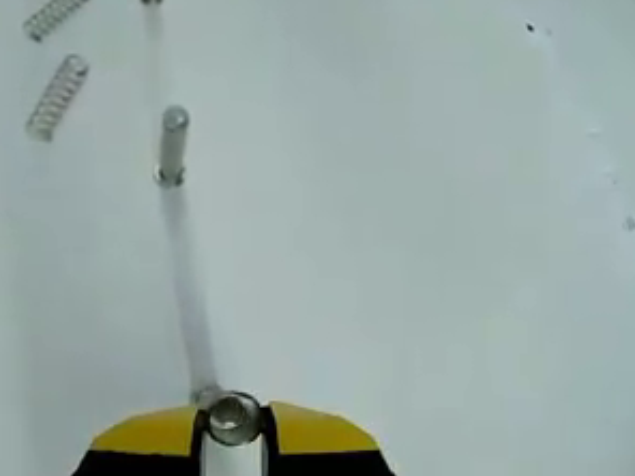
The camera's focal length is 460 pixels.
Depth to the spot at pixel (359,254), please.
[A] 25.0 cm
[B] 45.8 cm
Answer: A
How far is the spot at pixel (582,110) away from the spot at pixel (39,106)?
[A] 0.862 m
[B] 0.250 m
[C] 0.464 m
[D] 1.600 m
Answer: C
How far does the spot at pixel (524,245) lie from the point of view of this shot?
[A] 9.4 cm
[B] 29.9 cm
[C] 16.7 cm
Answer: B
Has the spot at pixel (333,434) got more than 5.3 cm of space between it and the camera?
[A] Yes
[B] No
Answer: A
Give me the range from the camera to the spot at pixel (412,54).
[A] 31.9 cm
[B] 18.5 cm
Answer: A
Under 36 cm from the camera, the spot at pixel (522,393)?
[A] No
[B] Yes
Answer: B
